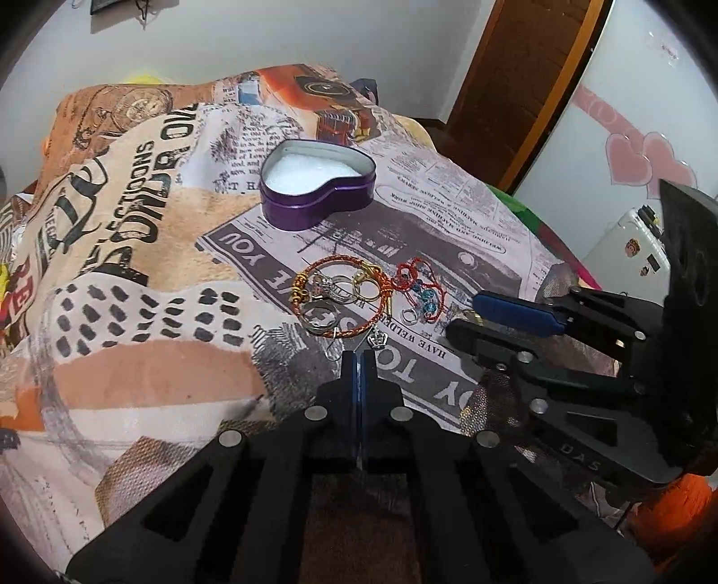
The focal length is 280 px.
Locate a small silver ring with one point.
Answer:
[409, 317]

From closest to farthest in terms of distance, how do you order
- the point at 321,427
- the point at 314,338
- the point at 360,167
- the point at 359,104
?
the point at 321,427
the point at 314,338
the point at 360,167
the point at 359,104

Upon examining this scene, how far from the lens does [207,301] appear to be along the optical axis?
5.46 inches

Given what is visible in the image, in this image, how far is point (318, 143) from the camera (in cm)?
23.6

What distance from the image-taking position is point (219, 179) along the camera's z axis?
21.3 cm

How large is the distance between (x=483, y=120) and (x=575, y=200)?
1.103 meters

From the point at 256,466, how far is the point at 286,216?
0.567 feet

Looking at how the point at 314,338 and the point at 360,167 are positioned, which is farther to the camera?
the point at 360,167

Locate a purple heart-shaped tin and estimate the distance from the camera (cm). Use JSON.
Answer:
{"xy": [319, 205], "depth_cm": 20.0}

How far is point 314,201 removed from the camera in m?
0.194

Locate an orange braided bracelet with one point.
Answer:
(333, 259)

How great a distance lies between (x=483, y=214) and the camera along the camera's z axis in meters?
0.256

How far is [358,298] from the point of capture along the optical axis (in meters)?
0.168

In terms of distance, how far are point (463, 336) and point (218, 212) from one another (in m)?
0.203

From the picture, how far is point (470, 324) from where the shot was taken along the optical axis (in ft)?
0.441

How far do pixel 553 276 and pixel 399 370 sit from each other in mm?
174

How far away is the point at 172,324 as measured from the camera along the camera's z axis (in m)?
0.119

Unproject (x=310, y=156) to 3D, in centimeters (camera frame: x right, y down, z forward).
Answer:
(-4.7, -12.6, 23.7)

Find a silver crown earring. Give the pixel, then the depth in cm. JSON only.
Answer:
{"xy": [377, 339], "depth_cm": 15.1}

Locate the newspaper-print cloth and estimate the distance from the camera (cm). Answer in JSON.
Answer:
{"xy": [135, 252], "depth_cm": 12.8}

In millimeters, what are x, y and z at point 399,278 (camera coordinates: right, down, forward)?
(26, -7, 180)

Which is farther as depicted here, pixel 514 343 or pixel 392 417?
pixel 514 343
